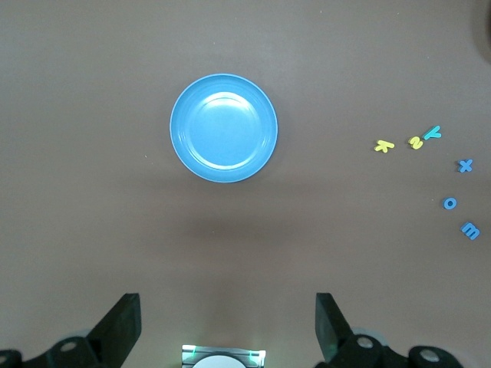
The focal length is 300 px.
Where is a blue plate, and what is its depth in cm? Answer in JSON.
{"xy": [224, 123], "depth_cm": 55.8}
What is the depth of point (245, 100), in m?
0.55
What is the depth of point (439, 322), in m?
0.68
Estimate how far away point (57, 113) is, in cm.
55.6
